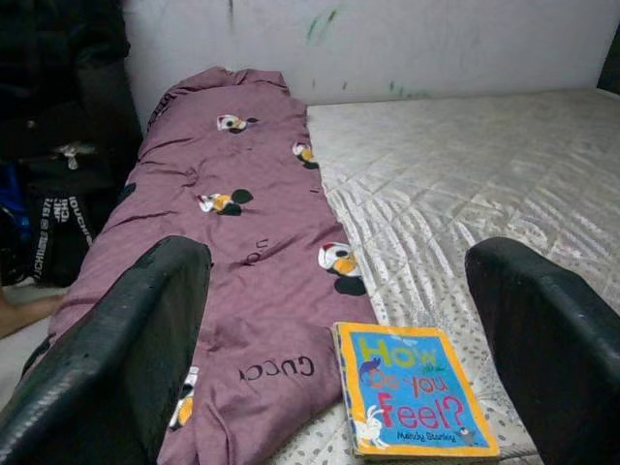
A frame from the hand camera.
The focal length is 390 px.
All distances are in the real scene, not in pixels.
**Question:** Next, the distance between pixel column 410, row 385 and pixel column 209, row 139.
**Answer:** Around 86.3 cm, point to point.

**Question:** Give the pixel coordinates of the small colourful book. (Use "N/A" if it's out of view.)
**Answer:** column 412, row 399

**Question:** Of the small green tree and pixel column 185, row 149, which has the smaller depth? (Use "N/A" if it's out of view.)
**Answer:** N/A

